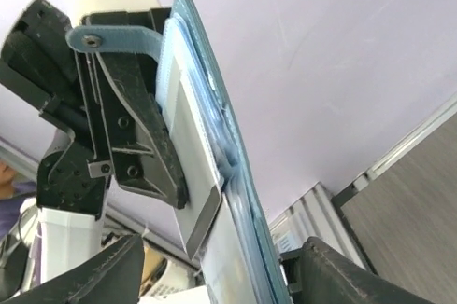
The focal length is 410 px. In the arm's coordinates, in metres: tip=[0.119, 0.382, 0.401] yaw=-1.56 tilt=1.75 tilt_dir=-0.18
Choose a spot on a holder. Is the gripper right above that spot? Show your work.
Holder: at (209, 108)
Spot straight below the gripper: (232, 254)
Offset right in the image ~ 0.027 m, ignoring height (the point only appears left of the landing spot because of the viewpoint)
Offset up in the image ~ 0.030 m
Image right, in the arm's axes = (cos(yaw), sin(yaw)) = (cos(-1.56), sin(-1.56)) = (0.011, -1.000)
Image up, in the arm's axes = (-sin(yaw), cos(yaw)) = (1.000, 0.011)
Move = offset right * image right + offset up * image up = 0.027 * (0.011, -1.000) + 0.030 * (1.000, 0.011) = (0.030, -0.027) m
Target = tip + move = (0.119, 0.382) + (0.030, -0.027) = (0.149, 0.355) m
Length of the move = sqrt(0.030**2 + (-0.027)**2) = 0.040 m
Lined up (within 0.02 m)? 0.040 >= 0.02, so no
